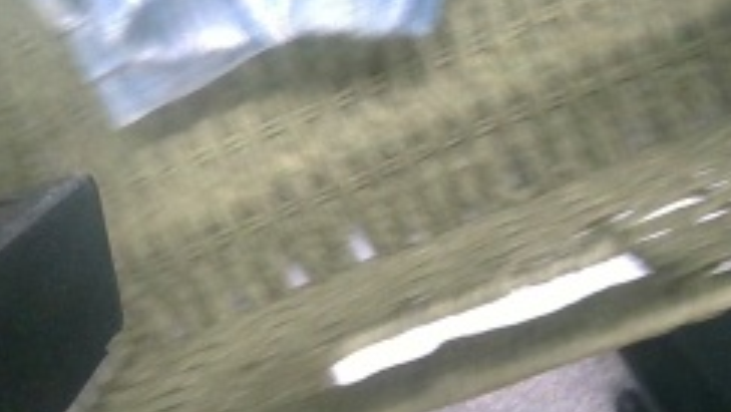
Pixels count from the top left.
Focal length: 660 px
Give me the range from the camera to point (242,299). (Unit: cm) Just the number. 25.0
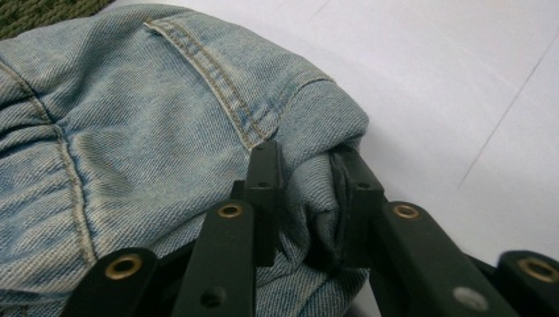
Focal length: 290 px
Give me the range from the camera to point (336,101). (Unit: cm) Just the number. 9.8
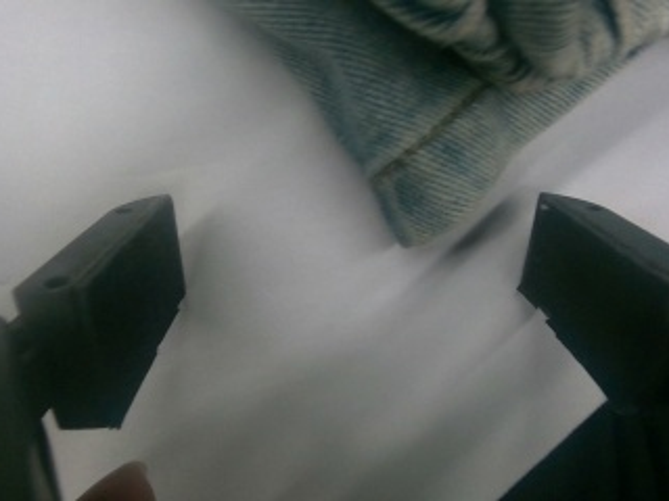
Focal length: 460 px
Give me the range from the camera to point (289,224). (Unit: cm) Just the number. 9.9
